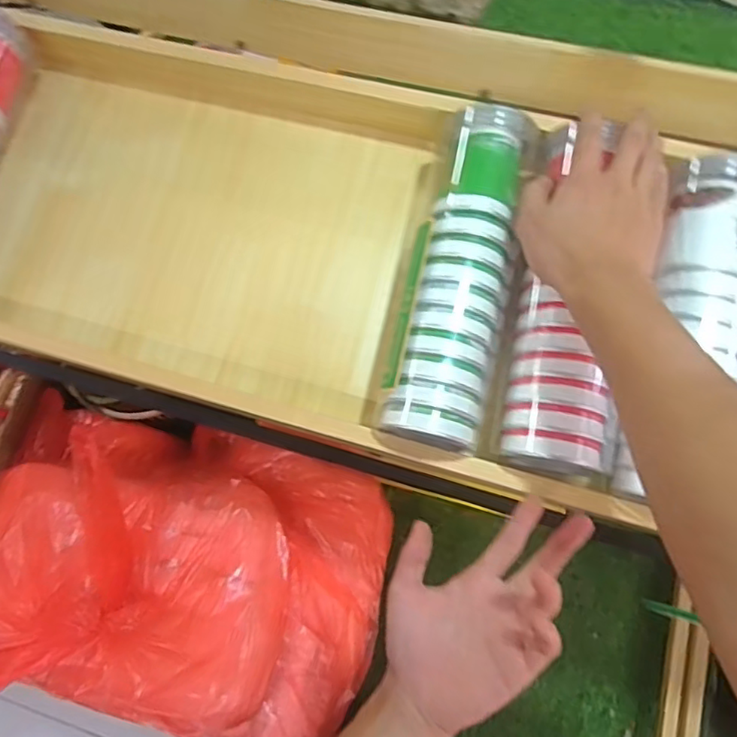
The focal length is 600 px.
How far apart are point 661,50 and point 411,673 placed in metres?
0.709

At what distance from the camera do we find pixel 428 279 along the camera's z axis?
1.629 feet

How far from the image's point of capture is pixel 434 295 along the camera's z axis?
49.6cm

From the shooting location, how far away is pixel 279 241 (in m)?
0.576

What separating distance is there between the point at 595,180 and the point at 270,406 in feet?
1.036

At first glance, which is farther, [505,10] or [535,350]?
[505,10]

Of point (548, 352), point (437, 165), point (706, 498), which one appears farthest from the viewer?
point (437, 165)

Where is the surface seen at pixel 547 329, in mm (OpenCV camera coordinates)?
(141, -31, 508)

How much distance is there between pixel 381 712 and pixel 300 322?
1.057 feet

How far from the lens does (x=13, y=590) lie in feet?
1.979

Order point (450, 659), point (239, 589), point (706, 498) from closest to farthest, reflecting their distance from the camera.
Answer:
point (706, 498)
point (450, 659)
point (239, 589)

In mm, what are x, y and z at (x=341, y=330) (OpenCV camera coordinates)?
(-27, -35, 559)

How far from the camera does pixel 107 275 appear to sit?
0.556 metres

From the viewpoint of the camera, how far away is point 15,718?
1.273m

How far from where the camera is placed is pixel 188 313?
0.553 meters

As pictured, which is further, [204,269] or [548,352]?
[204,269]

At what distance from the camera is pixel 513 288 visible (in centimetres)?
51.2

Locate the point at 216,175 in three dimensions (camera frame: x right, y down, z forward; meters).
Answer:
(-0.155, -0.195, 0.593)

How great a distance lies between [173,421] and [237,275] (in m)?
0.300

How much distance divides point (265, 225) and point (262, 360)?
13.7 cm

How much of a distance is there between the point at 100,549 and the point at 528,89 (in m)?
0.670

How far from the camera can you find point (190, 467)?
0.732 meters

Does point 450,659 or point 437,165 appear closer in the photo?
point 450,659
